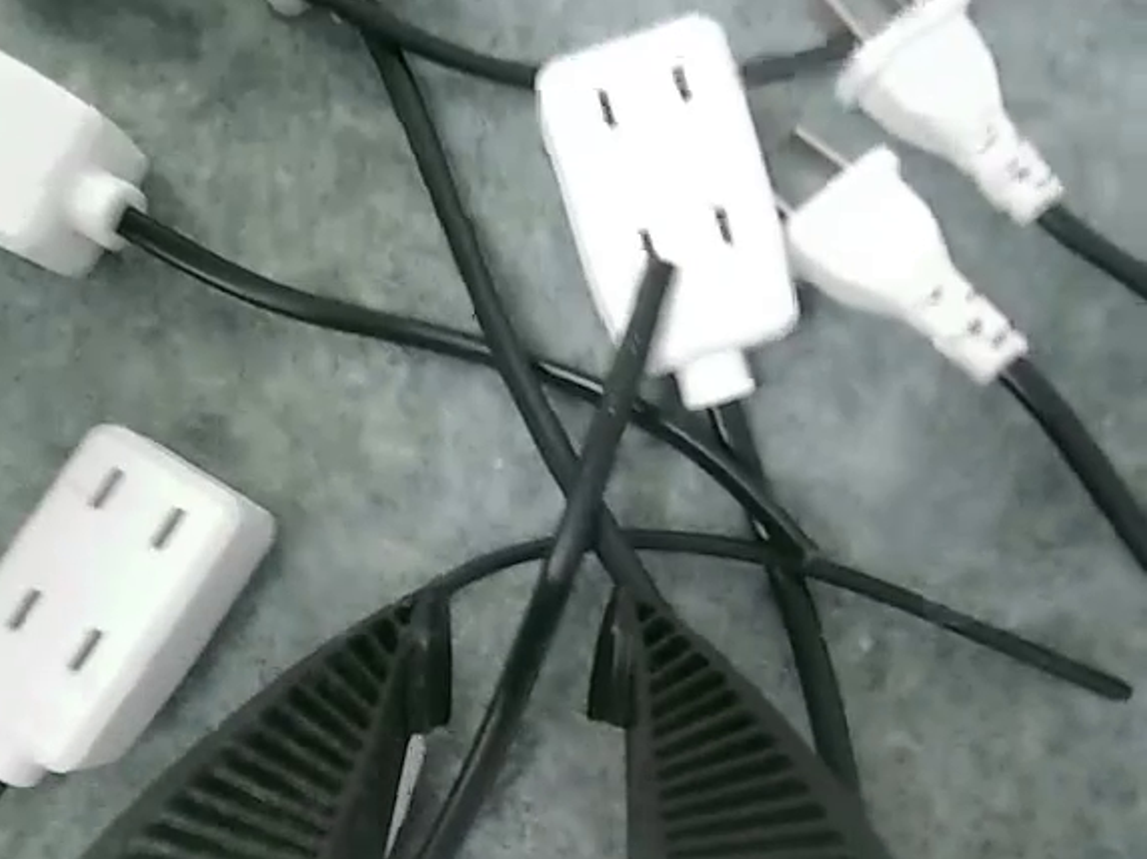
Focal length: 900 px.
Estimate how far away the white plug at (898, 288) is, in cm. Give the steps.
True span ≈ 3.4 cm
Edges: (824, 184), (948, 359)
Span in the image = √((948 - 824)² + (359 - 184)²) = 214 px
Depth = focal length · true span / span in the image = 900 · 3.4 / 214 = 14.3 cm
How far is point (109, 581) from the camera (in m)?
0.138
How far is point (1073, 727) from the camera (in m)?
0.146
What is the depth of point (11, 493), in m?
0.163
